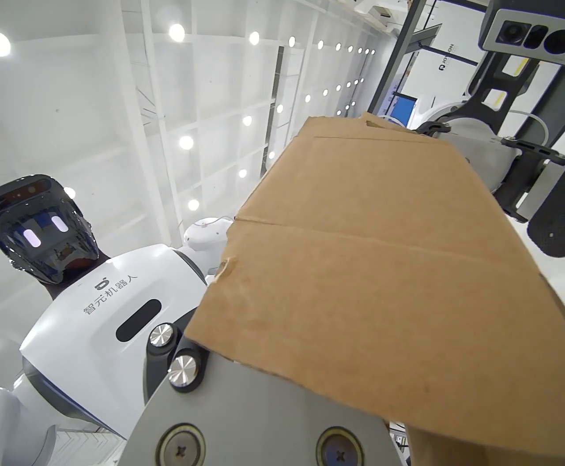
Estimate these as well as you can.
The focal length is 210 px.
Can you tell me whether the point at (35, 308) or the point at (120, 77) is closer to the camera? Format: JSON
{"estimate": "point at (120, 77)"}
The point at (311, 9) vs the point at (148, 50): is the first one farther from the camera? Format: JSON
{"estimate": true}
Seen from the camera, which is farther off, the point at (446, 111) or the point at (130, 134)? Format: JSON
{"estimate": "point at (130, 134)"}
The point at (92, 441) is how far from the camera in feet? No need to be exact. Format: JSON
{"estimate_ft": 7}
